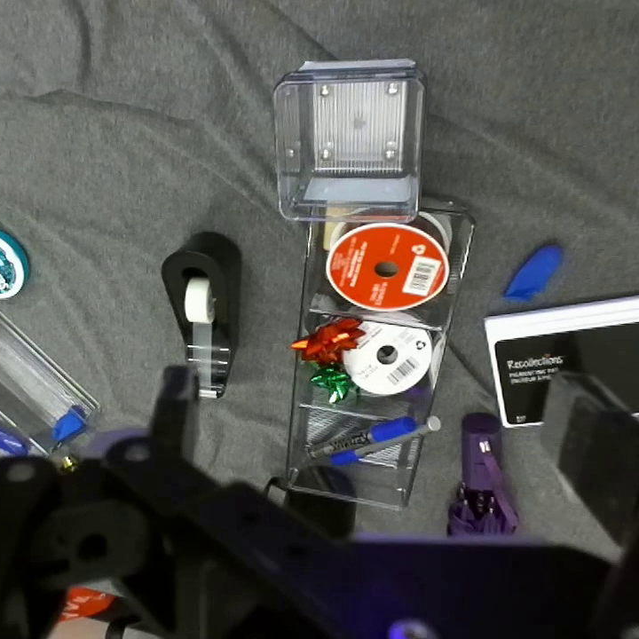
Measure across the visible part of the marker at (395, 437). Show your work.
Physical size: about 12.6 cm
Edges: (331, 463), (439, 421)
Size in pixels = sqrt((439 - 331)^2 + (463 - 421)^2) = 116 px
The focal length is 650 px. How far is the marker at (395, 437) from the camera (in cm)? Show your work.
Depth = focal length * physical size / size in pixels = 650 * 12.6 / 116 = 70.6 cm
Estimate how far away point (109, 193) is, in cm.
61.8
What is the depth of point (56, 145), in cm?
60.3
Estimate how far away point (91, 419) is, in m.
0.79
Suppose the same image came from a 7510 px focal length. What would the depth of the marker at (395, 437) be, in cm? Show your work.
Depth = focal length * physical size / size in pixels = 7510 * 12.6 / 116 = 815.7 cm
